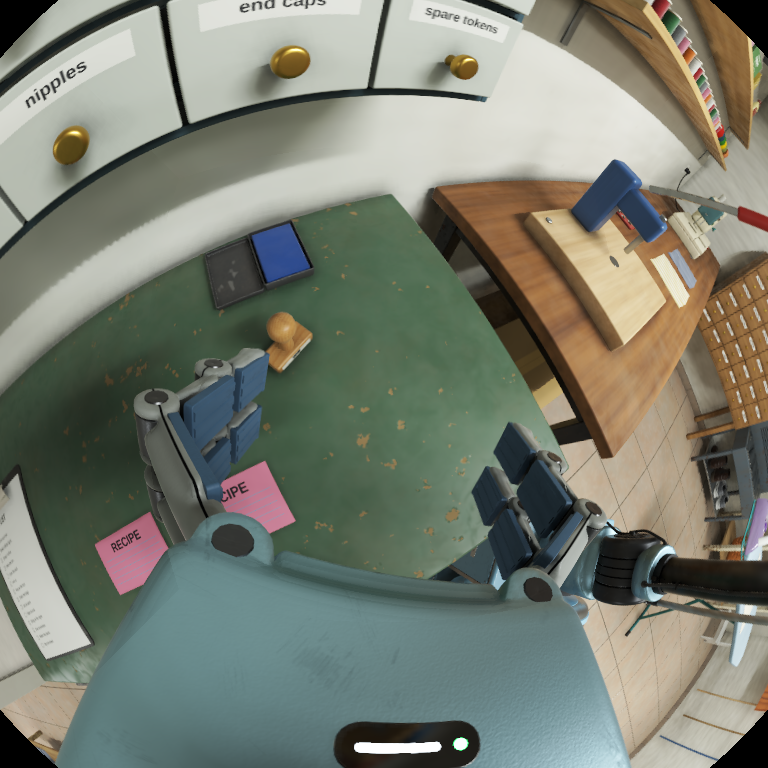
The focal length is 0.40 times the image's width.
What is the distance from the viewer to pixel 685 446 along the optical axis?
155.2 centimetres

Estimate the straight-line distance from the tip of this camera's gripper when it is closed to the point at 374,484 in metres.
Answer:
0.21

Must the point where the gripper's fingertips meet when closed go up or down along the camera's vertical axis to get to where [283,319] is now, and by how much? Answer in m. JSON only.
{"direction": "up", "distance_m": 0.088}

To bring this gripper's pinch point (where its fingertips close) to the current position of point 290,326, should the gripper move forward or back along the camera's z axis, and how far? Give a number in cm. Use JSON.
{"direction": "forward", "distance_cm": 14.8}

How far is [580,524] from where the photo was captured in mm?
76

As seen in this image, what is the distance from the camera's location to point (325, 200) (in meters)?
0.44

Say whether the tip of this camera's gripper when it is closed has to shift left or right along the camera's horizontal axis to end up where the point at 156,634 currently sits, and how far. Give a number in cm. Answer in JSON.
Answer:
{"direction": "left", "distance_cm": 2.8}

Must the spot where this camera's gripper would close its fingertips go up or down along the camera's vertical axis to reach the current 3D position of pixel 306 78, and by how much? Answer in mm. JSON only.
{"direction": "up", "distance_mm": 212}

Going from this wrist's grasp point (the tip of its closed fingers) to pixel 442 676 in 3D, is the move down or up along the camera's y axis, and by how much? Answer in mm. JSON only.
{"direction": "down", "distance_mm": 19}

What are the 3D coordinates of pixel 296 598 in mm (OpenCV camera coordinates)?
(-13, 32, 36)

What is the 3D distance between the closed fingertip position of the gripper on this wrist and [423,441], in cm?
22.0

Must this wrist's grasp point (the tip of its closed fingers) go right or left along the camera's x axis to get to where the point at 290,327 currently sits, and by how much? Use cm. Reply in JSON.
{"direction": "left", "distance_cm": 9.3}

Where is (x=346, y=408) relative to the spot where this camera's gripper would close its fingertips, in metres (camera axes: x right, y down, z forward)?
(-0.042, 0.005, 0.206)

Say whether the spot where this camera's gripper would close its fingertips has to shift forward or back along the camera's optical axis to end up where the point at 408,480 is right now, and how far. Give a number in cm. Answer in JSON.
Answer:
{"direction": "forward", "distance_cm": 19.3}

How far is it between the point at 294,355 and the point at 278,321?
0.07m

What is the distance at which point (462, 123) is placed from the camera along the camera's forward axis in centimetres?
37.7

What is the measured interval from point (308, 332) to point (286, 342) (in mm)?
41

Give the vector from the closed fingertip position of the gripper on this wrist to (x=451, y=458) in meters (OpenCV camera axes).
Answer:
(0.084, 0.067, 0.209)

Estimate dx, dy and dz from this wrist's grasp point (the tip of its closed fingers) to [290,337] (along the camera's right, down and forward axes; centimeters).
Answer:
(-9.5, -7.2, 15.6)
